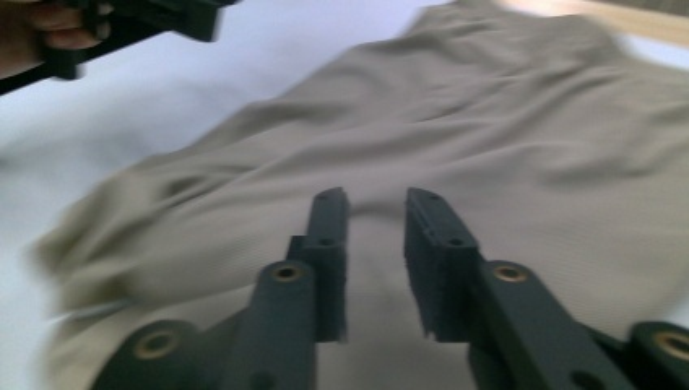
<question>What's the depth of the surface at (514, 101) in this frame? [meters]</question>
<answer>approx. 0.266 meters</answer>
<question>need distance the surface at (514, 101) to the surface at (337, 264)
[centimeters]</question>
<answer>approx. 24.7 centimeters</answer>
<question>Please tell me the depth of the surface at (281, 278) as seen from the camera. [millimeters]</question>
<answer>approx. 67 millimeters</answer>
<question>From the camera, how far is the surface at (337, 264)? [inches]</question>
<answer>approx. 2.9 inches</answer>
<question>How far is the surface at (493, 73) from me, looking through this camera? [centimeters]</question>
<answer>approx. 29.5 centimeters</answer>
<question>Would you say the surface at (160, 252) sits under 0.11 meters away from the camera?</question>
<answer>no</answer>
